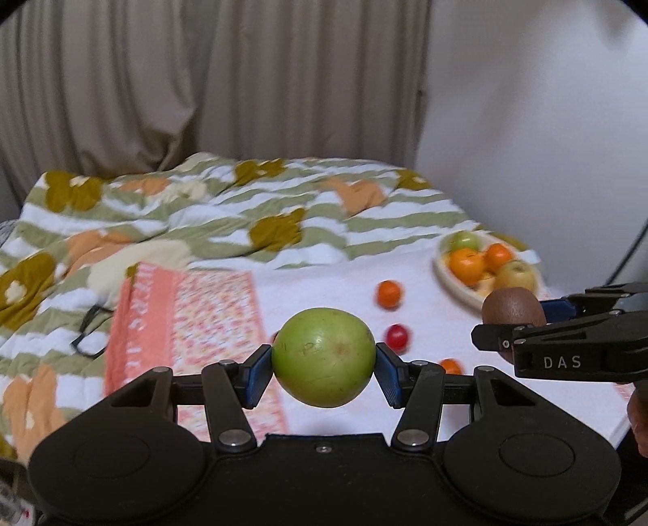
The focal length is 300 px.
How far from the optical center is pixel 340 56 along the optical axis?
111.6cm

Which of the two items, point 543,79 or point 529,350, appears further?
point 543,79

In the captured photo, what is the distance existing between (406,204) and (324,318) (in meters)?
0.976

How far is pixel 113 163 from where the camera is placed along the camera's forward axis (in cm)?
101.3

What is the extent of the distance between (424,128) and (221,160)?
0.995 m

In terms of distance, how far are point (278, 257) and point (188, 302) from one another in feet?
1.230

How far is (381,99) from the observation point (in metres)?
1.332

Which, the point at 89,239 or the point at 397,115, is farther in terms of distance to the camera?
the point at 397,115

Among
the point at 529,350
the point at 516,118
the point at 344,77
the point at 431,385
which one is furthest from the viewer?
the point at 344,77

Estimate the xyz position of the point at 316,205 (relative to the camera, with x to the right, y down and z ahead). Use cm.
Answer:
(-2.1, -22.9, 88.5)

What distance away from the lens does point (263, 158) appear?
4.596ft

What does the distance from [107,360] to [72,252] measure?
63.3 cm

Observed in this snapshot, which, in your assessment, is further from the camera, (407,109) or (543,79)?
(407,109)

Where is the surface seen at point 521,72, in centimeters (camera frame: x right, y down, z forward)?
(70.6, -75.2, 70.3)

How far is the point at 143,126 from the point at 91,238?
0.615 metres

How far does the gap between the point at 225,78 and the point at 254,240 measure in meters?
0.850

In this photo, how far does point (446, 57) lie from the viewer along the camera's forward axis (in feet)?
3.316

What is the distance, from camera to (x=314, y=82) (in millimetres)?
1172

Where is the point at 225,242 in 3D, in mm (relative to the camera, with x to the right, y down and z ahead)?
(-256, -103, 758)

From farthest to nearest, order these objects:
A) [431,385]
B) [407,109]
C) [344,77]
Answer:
[407,109] > [344,77] > [431,385]

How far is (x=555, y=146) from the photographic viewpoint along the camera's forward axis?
696 mm

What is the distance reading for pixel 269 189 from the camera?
1.041 m

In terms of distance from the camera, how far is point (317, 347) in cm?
12.7
